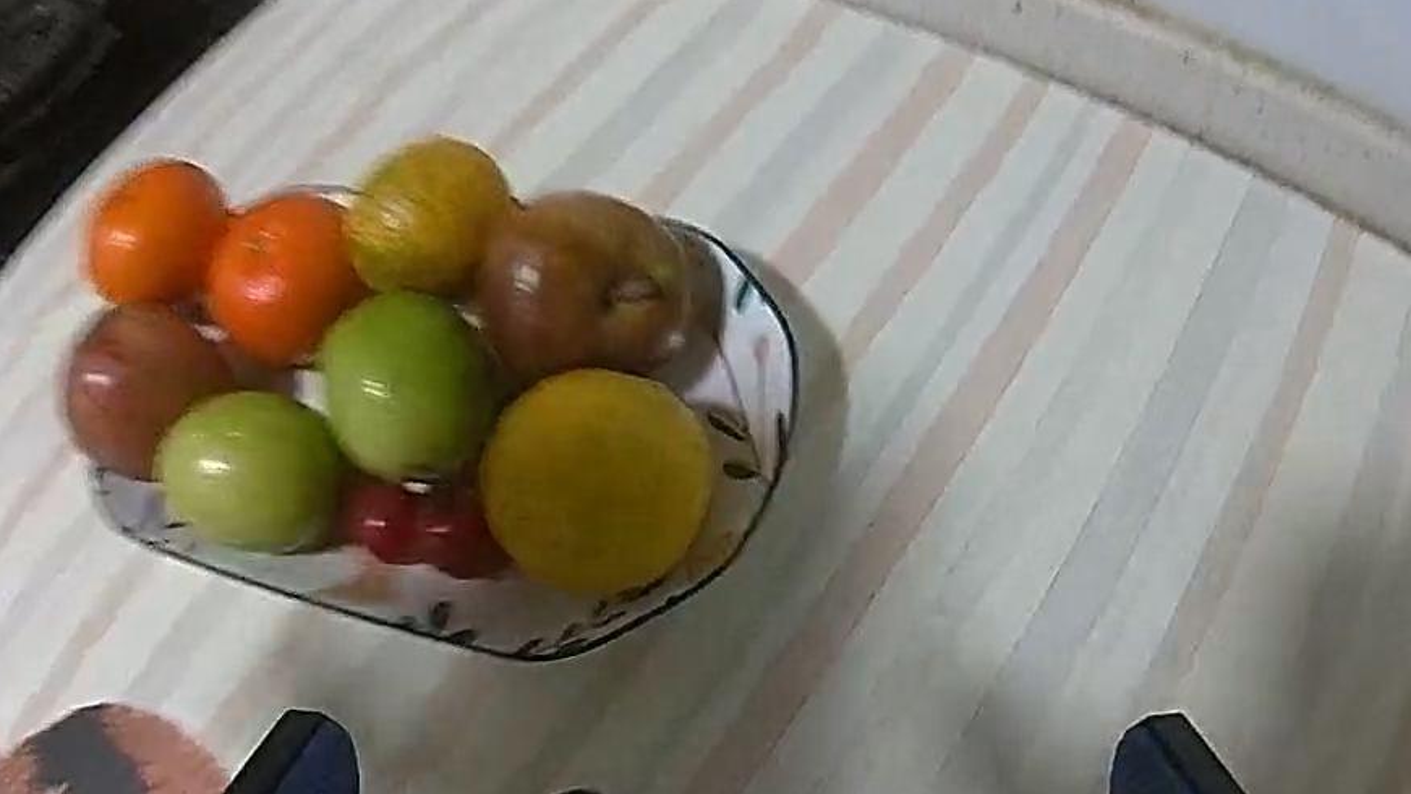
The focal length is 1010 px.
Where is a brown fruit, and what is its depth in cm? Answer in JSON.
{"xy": [579, 277], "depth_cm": 28.7}
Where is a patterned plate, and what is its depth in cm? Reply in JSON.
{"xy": [741, 388], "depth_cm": 31.5}
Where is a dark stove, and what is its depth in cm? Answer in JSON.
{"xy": [12, 51], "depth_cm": 50.3}
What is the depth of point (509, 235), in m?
0.29
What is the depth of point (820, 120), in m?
0.39
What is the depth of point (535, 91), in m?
0.42
